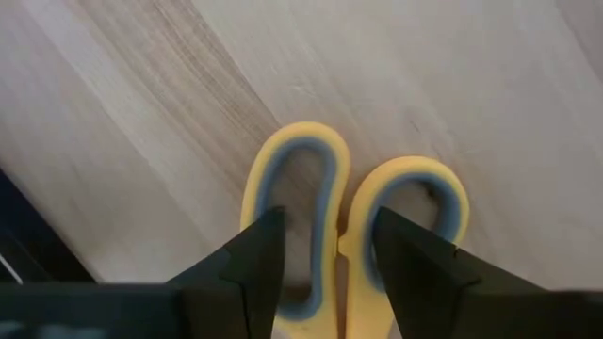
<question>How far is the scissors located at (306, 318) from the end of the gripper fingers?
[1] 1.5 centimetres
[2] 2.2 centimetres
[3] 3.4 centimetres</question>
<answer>3</answer>
